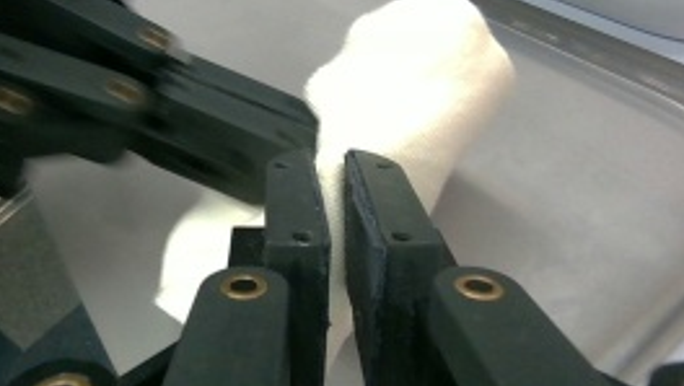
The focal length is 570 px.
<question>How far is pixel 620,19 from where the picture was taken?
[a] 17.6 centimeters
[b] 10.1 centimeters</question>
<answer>[a]</answer>
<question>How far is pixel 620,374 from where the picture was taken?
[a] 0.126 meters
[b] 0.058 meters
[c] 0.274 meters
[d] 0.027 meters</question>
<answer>[a]</answer>
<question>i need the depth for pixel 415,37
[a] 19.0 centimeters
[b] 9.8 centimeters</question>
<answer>[b]</answer>
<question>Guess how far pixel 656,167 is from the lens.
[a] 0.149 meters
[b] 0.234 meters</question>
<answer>[a]</answer>
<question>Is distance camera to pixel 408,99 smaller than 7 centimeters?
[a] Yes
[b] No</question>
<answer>[b]</answer>
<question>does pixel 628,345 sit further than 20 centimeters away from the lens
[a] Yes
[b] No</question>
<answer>[b]</answer>
